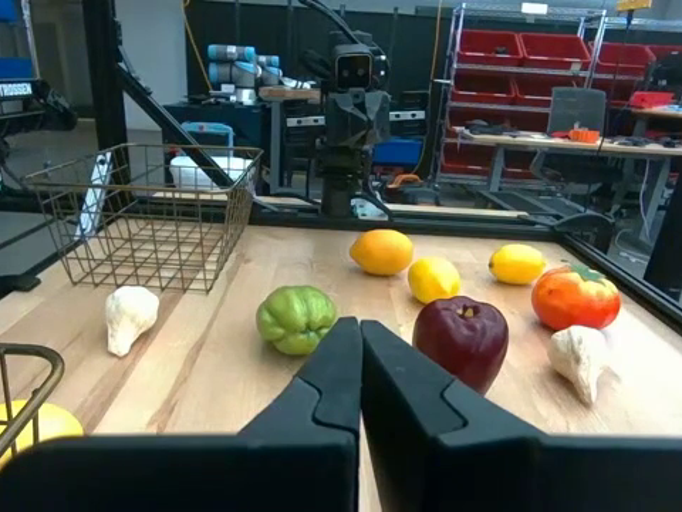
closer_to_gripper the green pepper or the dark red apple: The dark red apple.
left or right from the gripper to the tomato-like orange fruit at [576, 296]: Right.
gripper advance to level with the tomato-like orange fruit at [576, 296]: 314 mm.
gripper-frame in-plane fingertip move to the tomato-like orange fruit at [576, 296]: Right 242 mm and down 138 mm.
